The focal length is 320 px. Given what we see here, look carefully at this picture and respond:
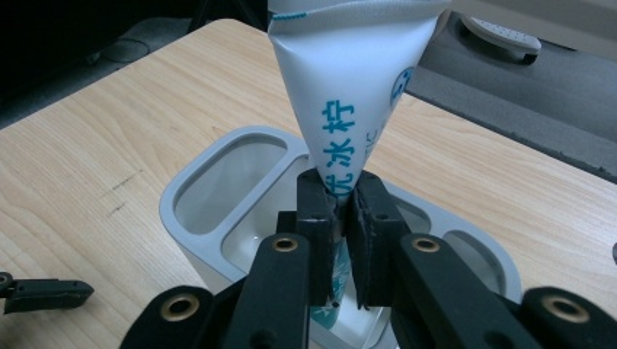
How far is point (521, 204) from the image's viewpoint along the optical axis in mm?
288

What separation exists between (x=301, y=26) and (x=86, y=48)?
156.4 centimetres

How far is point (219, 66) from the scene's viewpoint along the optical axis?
0.392m

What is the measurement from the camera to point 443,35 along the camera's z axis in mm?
1664

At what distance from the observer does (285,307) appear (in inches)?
2.10

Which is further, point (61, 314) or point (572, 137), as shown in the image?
point (572, 137)

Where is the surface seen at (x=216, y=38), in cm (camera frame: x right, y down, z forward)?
(-12.6, -18.6, 43.1)

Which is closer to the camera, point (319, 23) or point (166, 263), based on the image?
point (319, 23)

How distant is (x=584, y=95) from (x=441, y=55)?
2.088 feet

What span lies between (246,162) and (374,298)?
0.399ft

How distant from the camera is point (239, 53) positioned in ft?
1.351

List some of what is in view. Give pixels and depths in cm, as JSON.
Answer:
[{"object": "white tube", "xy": [349, 87], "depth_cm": 7.3}, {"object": "pale grey holder", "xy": [181, 197], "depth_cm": 15.0}]

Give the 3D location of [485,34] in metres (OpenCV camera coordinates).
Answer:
(0.854, -0.675, 1.512)

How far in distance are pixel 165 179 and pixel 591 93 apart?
1839 millimetres

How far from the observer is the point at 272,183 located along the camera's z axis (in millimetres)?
152

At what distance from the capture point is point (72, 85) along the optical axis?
4.161 ft

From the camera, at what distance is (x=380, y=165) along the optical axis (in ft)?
1.013

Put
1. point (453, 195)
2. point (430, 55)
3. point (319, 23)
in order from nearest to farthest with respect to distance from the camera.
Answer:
point (319, 23) < point (453, 195) < point (430, 55)
